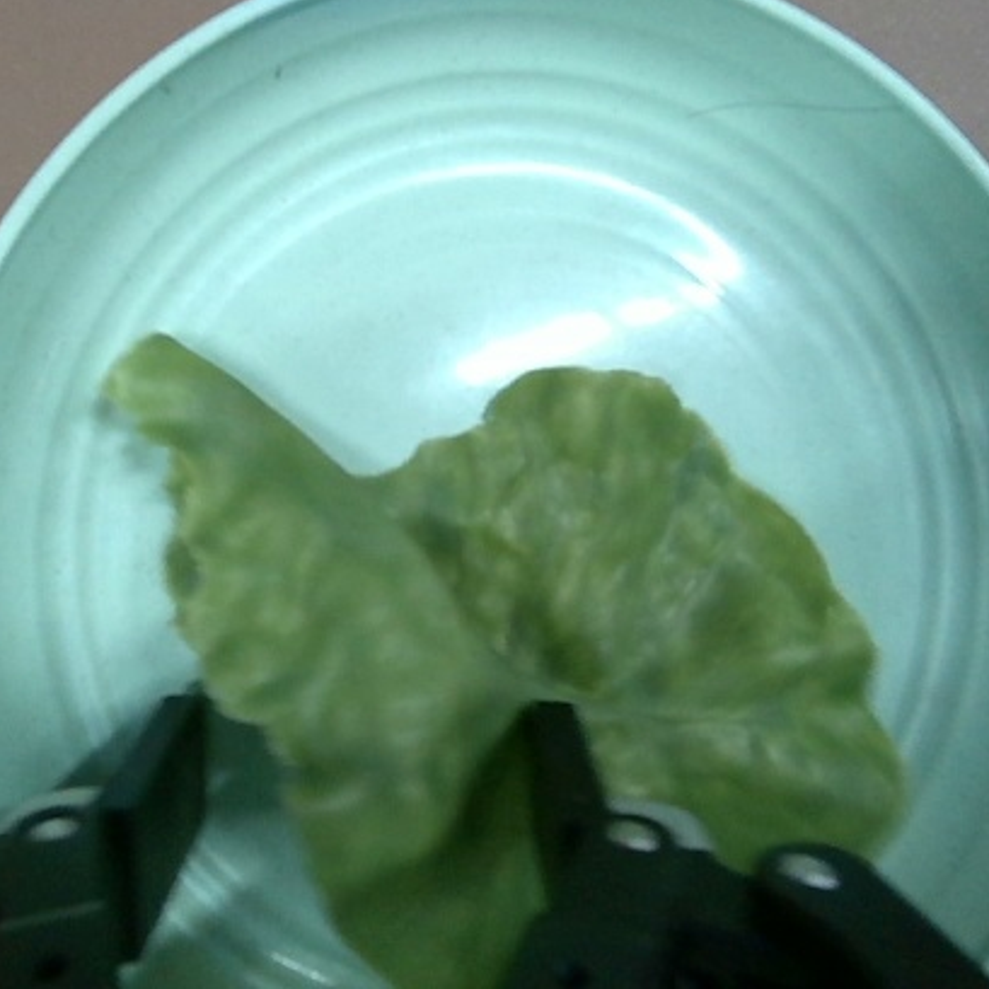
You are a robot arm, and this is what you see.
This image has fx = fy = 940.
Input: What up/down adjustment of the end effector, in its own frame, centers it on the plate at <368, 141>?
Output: Up 110 millimetres
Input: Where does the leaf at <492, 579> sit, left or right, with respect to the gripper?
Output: Right
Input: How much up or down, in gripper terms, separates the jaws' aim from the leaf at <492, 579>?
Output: Up 36 millimetres
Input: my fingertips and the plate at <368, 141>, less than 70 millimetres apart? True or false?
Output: False
